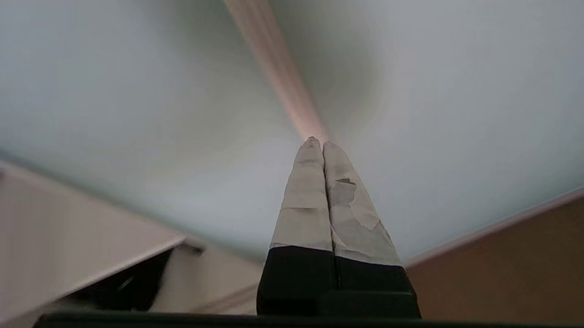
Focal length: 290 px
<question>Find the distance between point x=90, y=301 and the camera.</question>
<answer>Close to 86.1 cm.</answer>
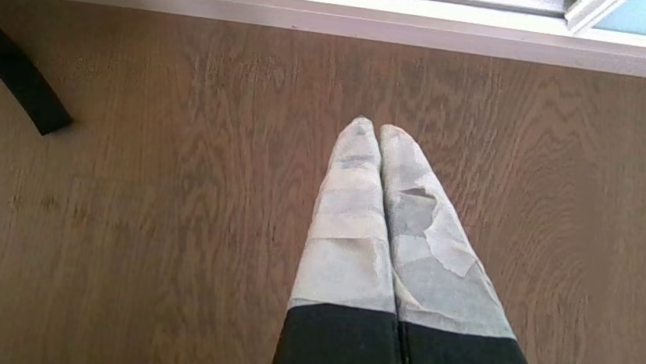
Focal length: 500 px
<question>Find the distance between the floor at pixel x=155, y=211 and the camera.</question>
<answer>Close to 60.8 cm.</answer>
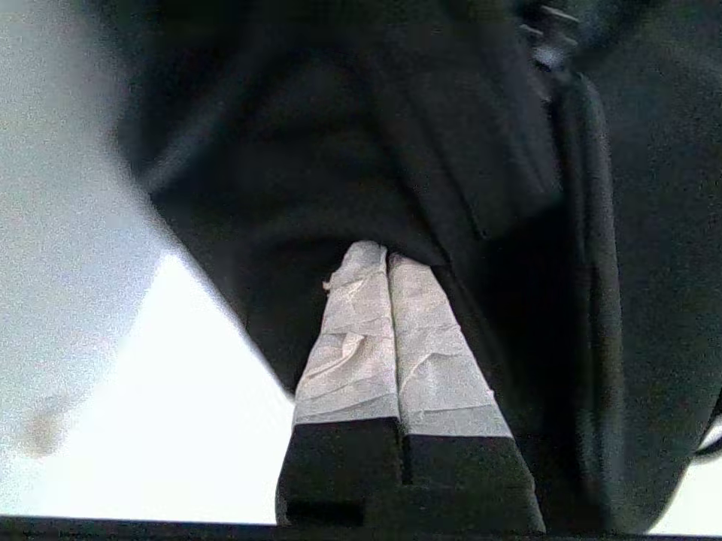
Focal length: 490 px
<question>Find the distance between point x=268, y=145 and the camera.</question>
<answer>Close to 13.7 cm.</answer>
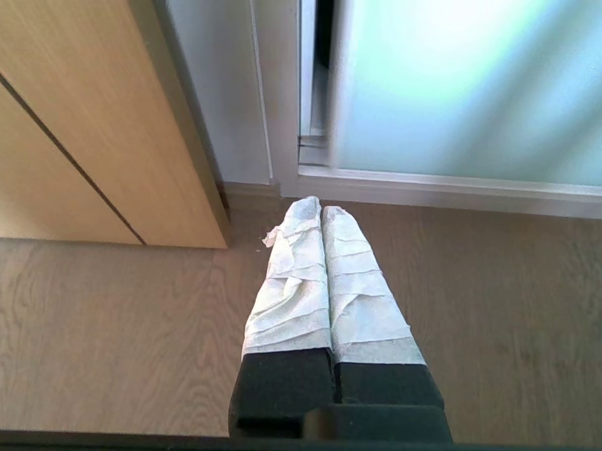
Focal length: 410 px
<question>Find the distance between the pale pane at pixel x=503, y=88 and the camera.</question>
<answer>Close to 54.1 cm.</answer>
